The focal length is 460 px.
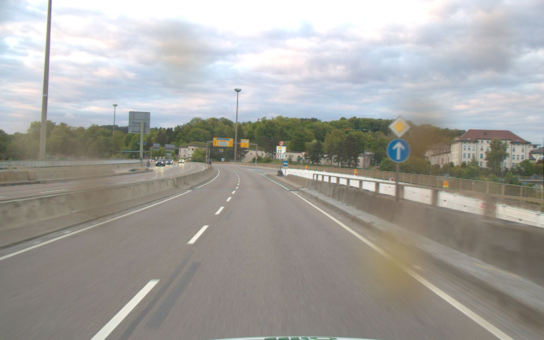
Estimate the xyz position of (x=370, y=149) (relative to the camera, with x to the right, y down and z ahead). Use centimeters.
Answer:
(248, -44, 1202)

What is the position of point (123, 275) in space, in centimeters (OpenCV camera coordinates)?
(-221, 149, 659)

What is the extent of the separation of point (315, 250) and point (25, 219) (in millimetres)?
6840

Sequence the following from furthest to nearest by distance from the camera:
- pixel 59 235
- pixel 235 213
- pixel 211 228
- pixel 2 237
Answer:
pixel 235 213 → pixel 211 228 → pixel 59 235 → pixel 2 237

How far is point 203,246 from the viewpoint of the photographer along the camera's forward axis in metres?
9.02

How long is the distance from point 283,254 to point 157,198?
1440 centimetres

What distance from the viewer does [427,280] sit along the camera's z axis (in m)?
6.49

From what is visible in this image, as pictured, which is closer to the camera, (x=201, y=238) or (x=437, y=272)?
(x=437, y=272)

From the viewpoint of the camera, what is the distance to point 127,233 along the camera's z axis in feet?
35.3

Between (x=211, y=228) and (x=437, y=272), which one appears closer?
(x=437, y=272)

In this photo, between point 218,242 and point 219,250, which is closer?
point 219,250

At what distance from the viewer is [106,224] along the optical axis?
12.2m

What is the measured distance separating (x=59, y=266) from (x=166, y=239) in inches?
112

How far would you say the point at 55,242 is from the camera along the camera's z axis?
30.6 ft

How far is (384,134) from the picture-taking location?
12.0m

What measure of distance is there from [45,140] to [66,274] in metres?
67.1

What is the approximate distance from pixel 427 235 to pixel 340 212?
6.51m

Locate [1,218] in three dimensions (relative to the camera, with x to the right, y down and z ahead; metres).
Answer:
(-5.79, 1.02, 9.65)

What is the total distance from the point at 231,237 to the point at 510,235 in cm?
569

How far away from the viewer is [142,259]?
771 centimetres

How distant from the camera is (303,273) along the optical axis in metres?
6.80

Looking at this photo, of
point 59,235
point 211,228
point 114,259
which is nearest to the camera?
point 114,259

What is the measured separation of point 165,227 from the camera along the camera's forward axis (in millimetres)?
11920
